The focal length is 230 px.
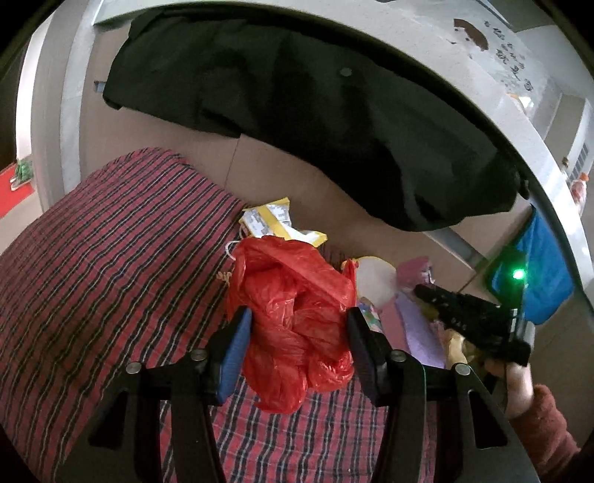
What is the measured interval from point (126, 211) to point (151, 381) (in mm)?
235

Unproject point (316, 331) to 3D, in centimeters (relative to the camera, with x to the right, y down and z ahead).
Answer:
(1.0, 4.1, 11.2)

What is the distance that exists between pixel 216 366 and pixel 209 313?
129mm

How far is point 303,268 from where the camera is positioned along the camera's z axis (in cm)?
12.4

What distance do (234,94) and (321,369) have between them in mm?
303

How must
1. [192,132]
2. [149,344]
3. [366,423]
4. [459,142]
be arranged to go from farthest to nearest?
[192,132] → [459,142] → [366,423] → [149,344]

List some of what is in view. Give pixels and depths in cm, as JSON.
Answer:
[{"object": "crumpled red plastic bag", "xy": [293, 316], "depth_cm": 11.6}, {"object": "red plaid cloth", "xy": [111, 282], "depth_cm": 15.8}, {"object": "black garment", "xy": [334, 130], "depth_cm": 21.9}]

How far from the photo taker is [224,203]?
30.8cm

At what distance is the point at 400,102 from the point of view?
7.38 inches

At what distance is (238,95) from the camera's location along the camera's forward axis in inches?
9.17

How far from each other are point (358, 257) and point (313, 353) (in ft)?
0.844

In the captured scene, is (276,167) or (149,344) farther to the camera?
(276,167)

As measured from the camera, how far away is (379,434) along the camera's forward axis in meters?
0.157

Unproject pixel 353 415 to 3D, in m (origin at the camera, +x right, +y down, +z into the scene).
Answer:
(0.052, 0.152, 0.166)

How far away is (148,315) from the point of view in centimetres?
15.8

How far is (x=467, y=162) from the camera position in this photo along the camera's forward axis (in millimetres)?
200

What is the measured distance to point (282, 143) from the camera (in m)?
0.271

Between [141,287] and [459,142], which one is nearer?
[141,287]
